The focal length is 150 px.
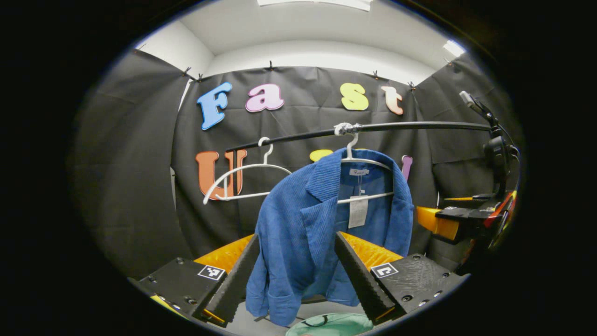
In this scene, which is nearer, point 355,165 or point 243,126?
point 355,165

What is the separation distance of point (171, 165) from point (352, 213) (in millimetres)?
973

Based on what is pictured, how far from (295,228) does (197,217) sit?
75.2cm

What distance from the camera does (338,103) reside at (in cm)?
78.5

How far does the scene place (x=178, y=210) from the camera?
0.666 m

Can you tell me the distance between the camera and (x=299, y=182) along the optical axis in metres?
0.277

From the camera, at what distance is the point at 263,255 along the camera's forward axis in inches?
10.10

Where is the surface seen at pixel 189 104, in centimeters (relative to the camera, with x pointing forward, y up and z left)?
(72.4, 51.9, 74.7)

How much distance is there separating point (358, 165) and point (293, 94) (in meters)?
0.714

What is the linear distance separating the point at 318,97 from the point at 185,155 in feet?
2.923

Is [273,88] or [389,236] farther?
[273,88]

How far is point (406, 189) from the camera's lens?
10.89 inches

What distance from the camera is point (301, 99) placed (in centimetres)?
78.9

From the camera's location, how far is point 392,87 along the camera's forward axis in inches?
30.25

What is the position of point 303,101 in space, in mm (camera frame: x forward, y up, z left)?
(787, 455, -32)

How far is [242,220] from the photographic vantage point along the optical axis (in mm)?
696

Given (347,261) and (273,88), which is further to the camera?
(273,88)

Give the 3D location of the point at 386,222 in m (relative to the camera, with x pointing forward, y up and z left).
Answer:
(0.295, -0.143, -0.214)

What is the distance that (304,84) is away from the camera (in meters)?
0.804

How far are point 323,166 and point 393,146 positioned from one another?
29.46 inches

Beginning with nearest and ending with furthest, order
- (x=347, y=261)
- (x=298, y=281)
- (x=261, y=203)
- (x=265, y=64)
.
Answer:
(x=347, y=261) → (x=298, y=281) → (x=261, y=203) → (x=265, y=64)

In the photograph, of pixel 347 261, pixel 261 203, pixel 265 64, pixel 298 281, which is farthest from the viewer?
pixel 265 64

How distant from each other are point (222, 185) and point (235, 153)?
0.977 ft
